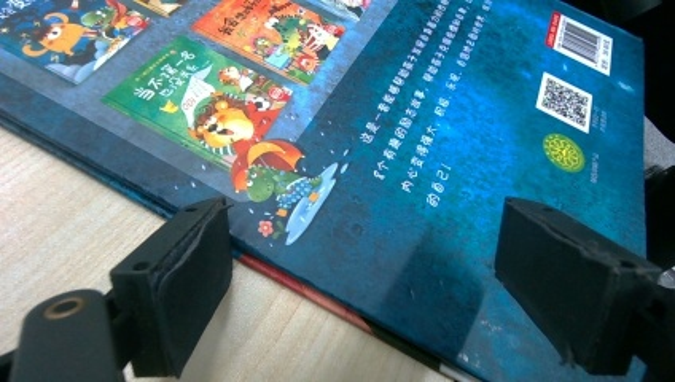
i need the depth for pixel (427, 199)
No need to be exact.
~123mm.
i need the depth for pixel (105, 201)
No need to be exact.
~102mm.
i need the depth for pixel (134, 35)
No need to be exact.
~143mm.
i need the depth for pixel (615, 32)
No need to be exact.
~221mm.
i need the depth for pixel (381, 245)
No need to be exact.
~106mm.
i need the depth for pixel (370, 300)
No need to be exact.
~97mm.
Say the depth of pixel (67, 352). No need to be exact.
~47mm.
